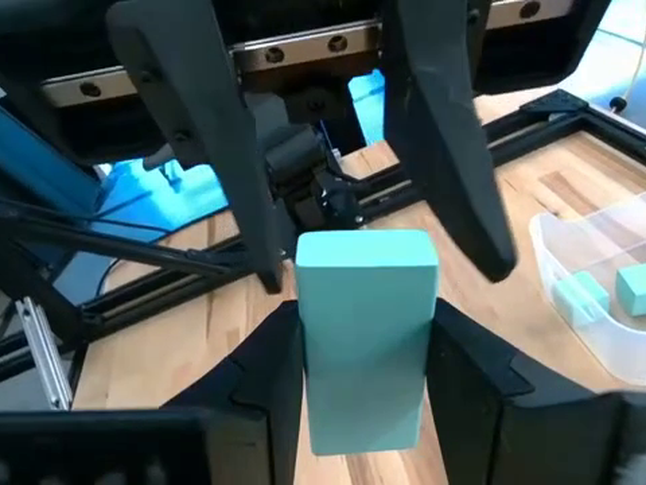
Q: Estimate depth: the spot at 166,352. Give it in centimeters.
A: 53.1
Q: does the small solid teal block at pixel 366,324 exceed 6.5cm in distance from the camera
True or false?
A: True.
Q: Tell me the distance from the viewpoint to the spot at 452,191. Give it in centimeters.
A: 10.2
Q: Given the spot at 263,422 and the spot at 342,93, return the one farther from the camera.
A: spot at 342,93
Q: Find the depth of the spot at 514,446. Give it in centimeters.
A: 6.0
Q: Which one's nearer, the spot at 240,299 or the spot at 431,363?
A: spot at 431,363
